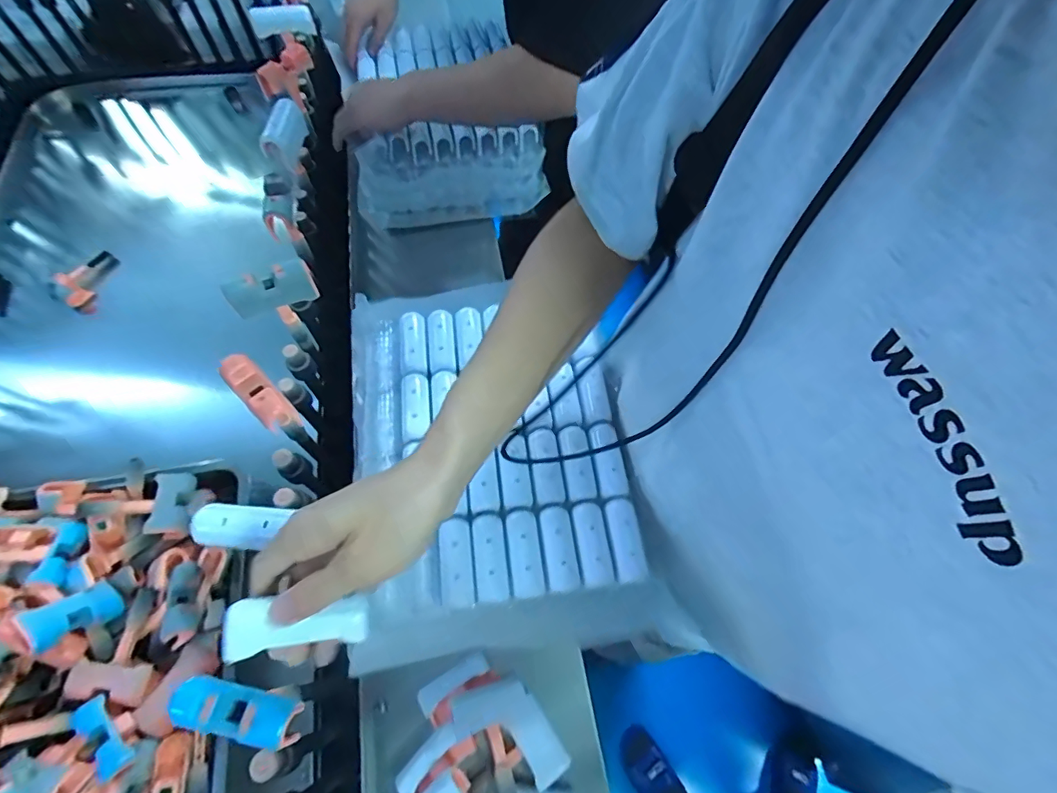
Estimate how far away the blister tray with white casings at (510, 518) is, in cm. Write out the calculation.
Endpoints: (503, 285), (503, 649)
Real size ≈ 36.8 cm
Apparent size = 649 - 285 = 364 px
Focal length ≈ 490 px
Distance = focal length · real size / apparent size = 490 · 36.8 / 364 = 49.5 cm
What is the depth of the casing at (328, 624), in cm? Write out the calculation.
Endpoints: (221, 634), (368, 609)
Real size ≈ 8.7 cm
Apparent size = √((368 - 221)² + (634 - 609)²) = 149 px
Distance = focal length · real size / apparent size = 490 · 8.7 / 149 = 28.6 cm
